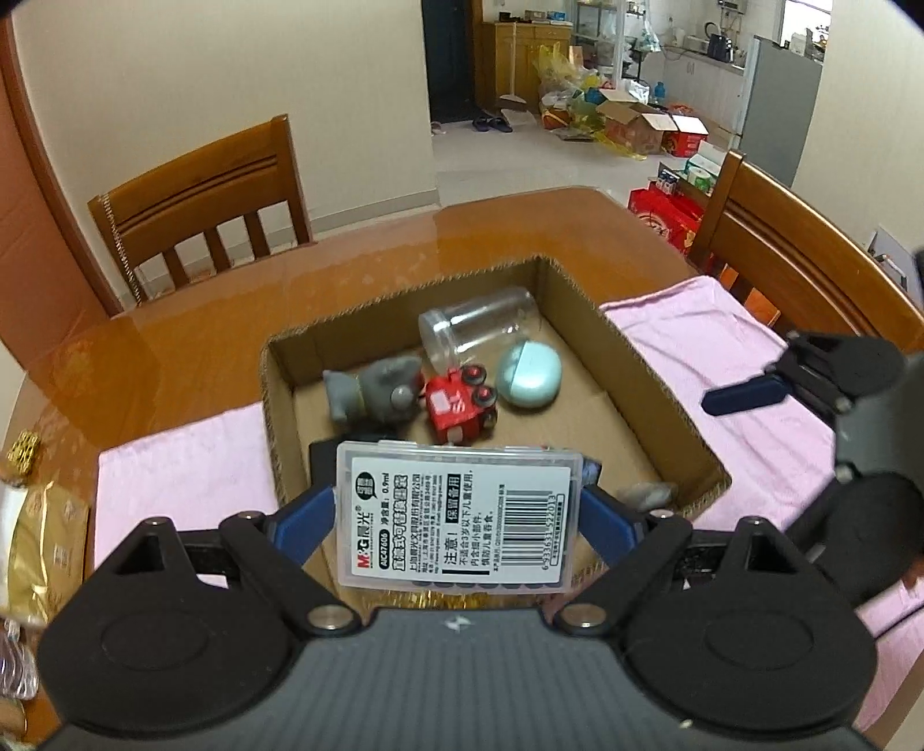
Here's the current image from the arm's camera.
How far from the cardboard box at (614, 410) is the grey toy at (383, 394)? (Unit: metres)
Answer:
approx. 0.174 metres
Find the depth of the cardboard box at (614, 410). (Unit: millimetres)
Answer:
approx. 317 millimetres
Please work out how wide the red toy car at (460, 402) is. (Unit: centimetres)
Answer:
approx. 4.9 centimetres
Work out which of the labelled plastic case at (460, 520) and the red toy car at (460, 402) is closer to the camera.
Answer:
the labelled plastic case
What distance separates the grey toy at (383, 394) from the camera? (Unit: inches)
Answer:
approx. 11.5 inches
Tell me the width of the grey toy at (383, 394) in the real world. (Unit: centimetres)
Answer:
approx. 4.3 centimetres
